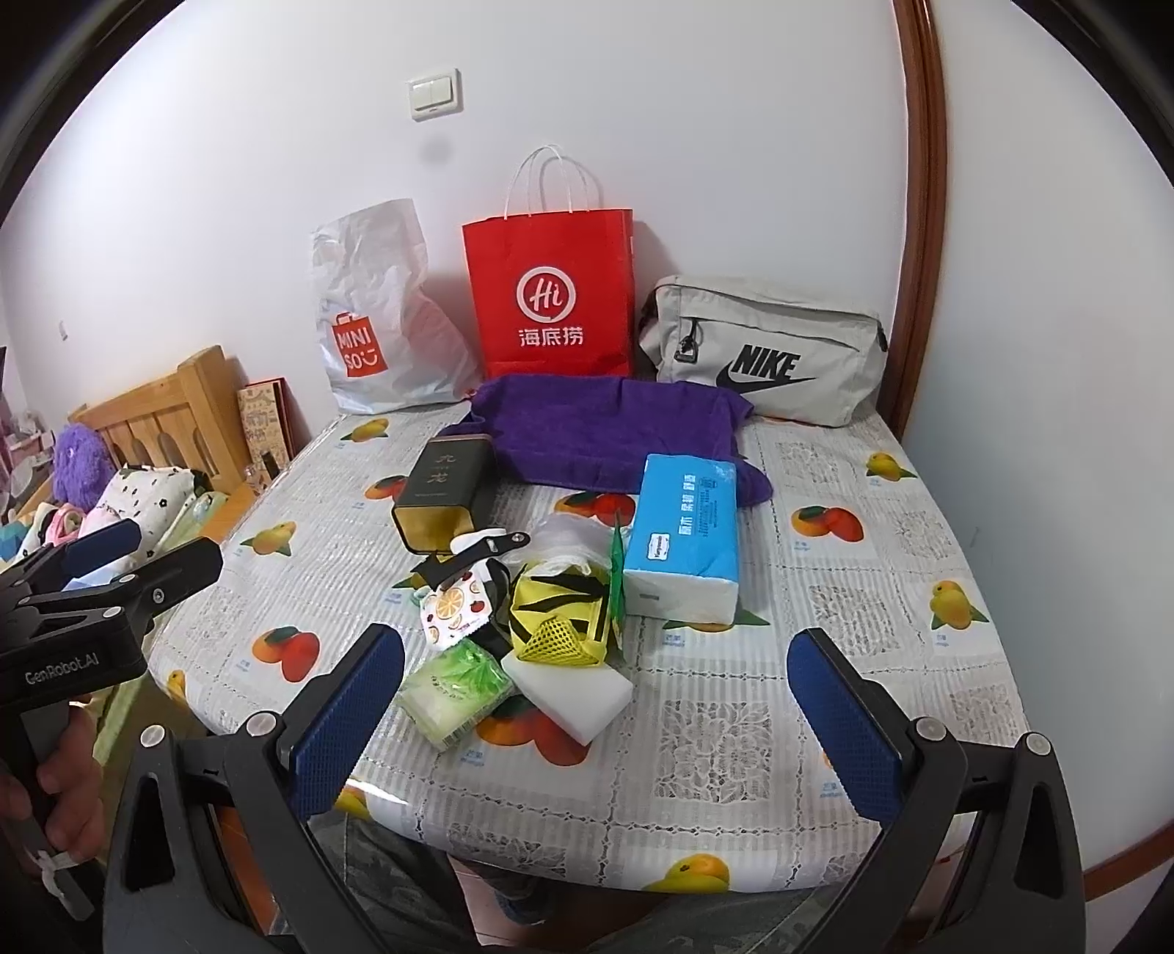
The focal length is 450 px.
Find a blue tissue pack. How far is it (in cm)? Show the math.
Location: (682, 544)
Edges: (630, 535), (736, 541)
Size in the image = √((736 − 630)² + (541 − 535)²) = 106 px
Physical size ≈ 8.4 cm
Depth = focal length × physical size ÷ size in the image = 450 × 8.4 ÷ 106 = 35.7 cm
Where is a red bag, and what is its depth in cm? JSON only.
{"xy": [552, 279], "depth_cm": 57.9}
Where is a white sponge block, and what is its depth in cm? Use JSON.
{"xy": [580, 700], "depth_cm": 27.3}
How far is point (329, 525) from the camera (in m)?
0.464
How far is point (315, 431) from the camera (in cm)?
91.8
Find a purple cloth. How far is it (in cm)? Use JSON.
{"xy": [560, 432], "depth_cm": 57.9}
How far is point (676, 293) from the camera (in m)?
0.586
